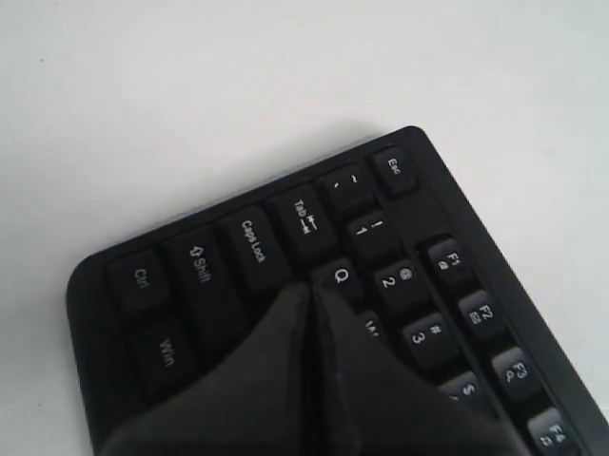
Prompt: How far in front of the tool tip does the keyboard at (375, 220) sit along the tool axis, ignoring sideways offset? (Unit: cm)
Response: 5 cm

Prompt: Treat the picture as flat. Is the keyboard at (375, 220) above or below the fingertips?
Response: above

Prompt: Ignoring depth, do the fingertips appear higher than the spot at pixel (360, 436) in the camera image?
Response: yes

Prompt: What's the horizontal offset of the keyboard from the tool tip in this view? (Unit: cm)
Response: 2 cm right

